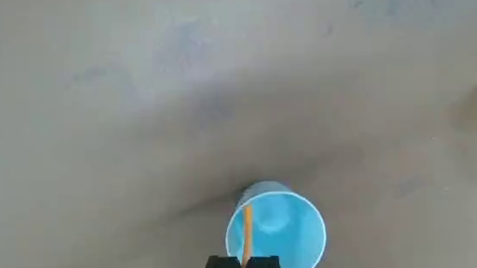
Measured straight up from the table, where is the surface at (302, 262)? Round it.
Its height is 0.06 meters.
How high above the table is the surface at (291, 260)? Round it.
Its height is 0.05 meters.
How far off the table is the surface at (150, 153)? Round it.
It's 0.00 meters up.
